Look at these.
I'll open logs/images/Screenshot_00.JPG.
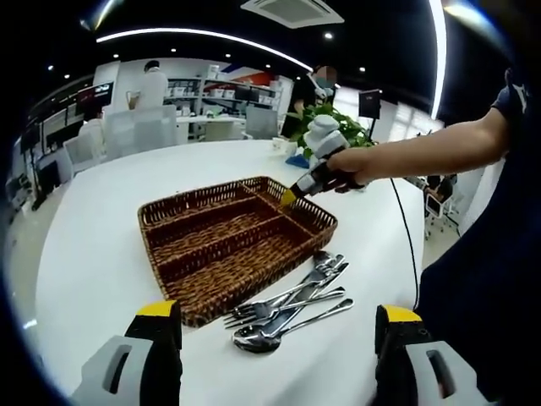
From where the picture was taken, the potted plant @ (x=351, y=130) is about 23.1 in away.
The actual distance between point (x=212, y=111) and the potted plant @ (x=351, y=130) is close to 121.1 in.
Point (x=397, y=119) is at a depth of 145.2 in.
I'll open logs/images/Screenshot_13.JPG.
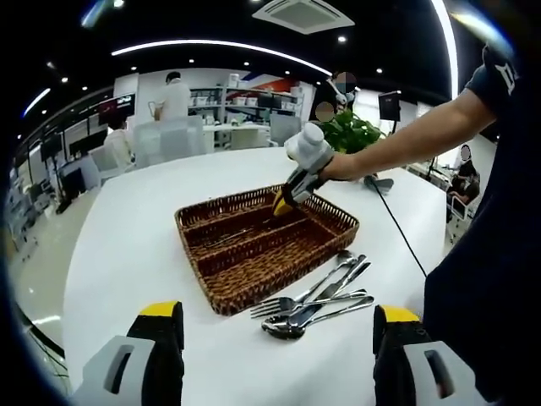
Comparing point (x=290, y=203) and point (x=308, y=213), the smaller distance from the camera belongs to point (x=290, y=203).
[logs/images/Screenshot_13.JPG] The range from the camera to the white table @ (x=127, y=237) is 12.3 in.
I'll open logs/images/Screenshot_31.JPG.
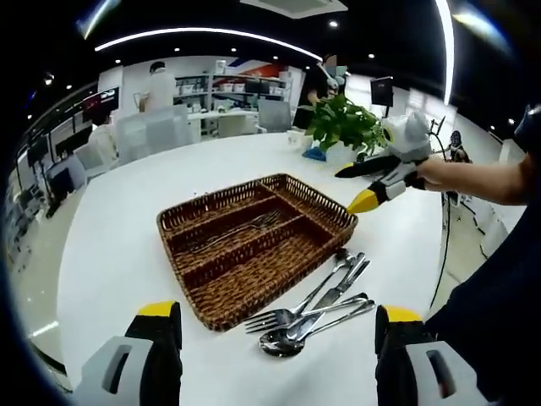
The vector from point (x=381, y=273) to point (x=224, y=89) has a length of 193.7 in.
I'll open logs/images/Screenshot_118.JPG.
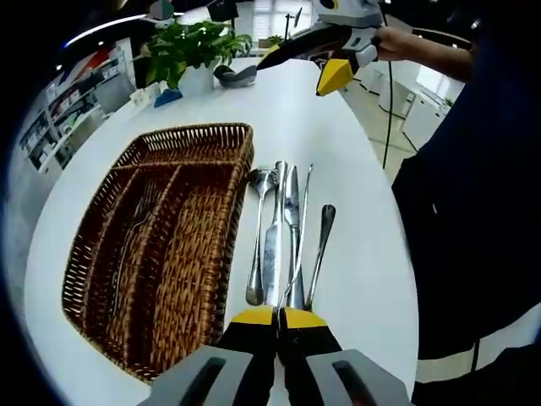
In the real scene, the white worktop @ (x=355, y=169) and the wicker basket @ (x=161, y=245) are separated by 12.5 in, point to point.
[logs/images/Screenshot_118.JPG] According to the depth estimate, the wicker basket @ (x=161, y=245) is 6.7 in from the camera.
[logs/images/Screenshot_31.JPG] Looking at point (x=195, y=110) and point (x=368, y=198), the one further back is point (x=195, y=110).
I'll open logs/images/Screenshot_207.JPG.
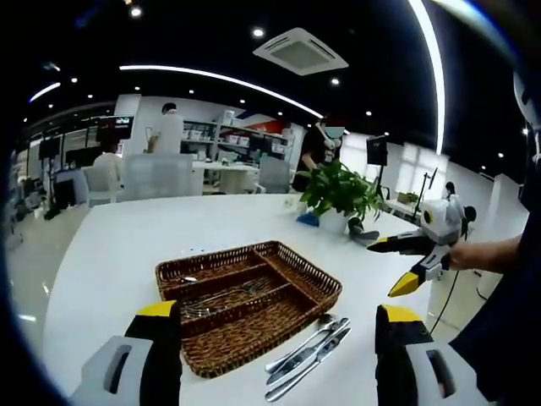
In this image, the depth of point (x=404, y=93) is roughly 79.4 in.
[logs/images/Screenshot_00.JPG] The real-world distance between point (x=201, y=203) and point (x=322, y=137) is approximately 11.6 in.
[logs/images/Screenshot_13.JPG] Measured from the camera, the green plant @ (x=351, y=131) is 25.0 in away.
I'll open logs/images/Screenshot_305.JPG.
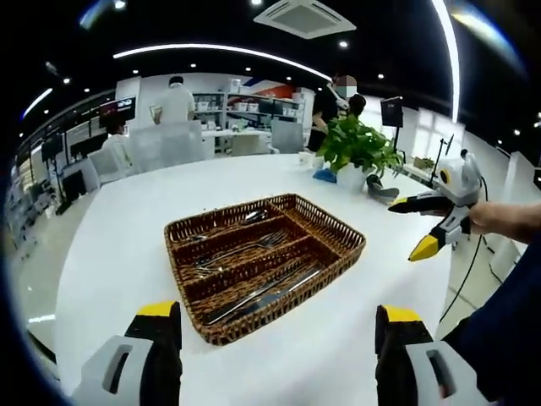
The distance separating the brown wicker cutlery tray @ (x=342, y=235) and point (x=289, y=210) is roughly 6.8 in.
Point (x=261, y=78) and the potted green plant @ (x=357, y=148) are 191.5 in apart.
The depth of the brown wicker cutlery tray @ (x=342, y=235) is 15.4 in.
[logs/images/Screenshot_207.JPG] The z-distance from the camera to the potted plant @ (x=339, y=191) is 26.5 in.
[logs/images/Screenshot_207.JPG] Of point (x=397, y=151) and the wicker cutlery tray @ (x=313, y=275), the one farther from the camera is point (x=397, y=151).
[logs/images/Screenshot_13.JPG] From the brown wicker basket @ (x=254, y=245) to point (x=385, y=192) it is 28.0 in.
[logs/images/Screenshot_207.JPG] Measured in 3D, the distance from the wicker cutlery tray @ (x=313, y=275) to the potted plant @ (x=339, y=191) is 15.1 in.
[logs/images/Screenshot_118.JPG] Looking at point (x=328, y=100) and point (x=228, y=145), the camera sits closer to point (x=228, y=145).
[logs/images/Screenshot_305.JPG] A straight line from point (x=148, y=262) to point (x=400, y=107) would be 83.1 in long.
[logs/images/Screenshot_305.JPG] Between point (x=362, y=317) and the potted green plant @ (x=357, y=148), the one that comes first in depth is point (x=362, y=317).
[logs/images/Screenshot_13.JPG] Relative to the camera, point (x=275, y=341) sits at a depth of 7.8 in.
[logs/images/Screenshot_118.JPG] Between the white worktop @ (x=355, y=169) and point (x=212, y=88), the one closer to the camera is the white worktop @ (x=355, y=169).
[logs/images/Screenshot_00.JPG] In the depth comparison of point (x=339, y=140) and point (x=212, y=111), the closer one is point (x=339, y=140).
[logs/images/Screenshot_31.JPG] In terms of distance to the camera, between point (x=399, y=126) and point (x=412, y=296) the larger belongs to point (x=412, y=296).
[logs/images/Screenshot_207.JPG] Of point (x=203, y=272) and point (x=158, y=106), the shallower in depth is point (x=203, y=272).
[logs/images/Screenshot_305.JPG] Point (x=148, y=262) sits 10.8 in from the camera.
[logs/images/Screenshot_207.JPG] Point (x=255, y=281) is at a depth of 15.7 in.
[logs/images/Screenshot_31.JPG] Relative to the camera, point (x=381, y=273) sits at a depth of 12.1 in.
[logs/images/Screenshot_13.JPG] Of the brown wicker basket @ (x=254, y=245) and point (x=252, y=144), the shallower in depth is the brown wicker basket @ (x=254, y=245).
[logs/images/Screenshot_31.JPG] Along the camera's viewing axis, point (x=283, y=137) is 44.7 in out.
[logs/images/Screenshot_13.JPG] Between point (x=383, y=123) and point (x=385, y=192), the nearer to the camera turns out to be point (x=385, y=192).
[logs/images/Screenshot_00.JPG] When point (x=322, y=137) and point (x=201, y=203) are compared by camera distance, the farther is point (x=201, y=203).
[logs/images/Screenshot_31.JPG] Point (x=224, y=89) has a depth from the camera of 137.5 in.
